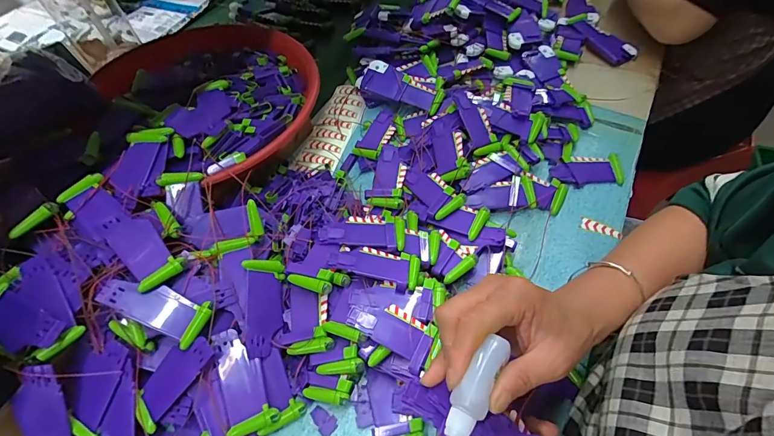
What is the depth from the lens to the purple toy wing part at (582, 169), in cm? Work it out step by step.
Edges: (549, 172), (621, 168)
Physical size across the line of sight: about 9.2 cm
Size in the image = sqrt((621 - 549)^2 + (172 - 168)^2) = 72 px
Focal length: about 390 px
Distance = focal length * physical size / size in the image = 390 * 9.2 / 72 = 49.8 cm
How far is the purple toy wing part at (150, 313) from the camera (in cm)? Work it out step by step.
Edges: (109, 280), (201, 331)
Physical size across the line of sight: about 9.3 cm
Size in the image = sqrt((201 - 109)^2 + (331 - 280)^2) = 105 px
Distance = focal length * physical size / size in the image = 390 * 9.3 / 105 = 34.5 cm
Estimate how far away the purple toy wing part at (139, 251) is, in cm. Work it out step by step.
Edges: (112, 217), (154, 272)
Physical size across the line of sight: about 6.4 cm
Size in the image = sqrt((154 - 112)^2 + (272 - 217)^2) = 69 px
Distance = focal length * physical size / size in the image = 390 * 6.4 / 69 = 36.2 cm
